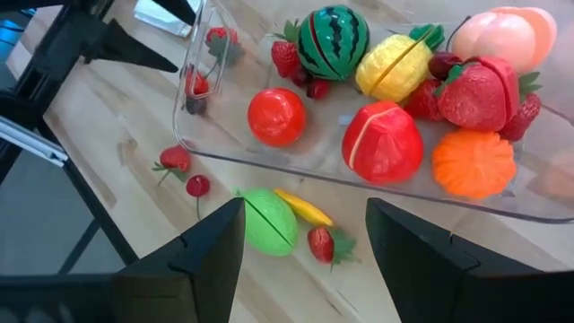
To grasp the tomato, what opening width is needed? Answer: 5.4 cm
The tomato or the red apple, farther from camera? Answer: The tomato
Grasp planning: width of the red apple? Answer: 6.0 cm
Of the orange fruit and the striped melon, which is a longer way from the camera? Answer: The striped melon
